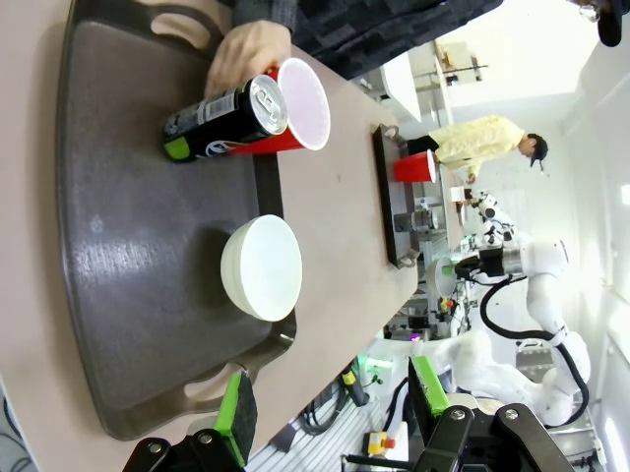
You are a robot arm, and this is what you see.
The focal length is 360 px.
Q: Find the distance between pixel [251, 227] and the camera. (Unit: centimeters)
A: Approximately 35.0 cm
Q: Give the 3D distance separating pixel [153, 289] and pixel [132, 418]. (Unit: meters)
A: Approximately 0.123 m
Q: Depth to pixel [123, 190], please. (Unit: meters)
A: Approximately 0.287 m
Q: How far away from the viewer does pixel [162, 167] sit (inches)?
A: Approximately 12.9 in
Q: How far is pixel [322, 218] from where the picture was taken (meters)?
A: Approximately 0.601 m
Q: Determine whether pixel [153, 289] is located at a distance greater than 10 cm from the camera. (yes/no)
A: Yes
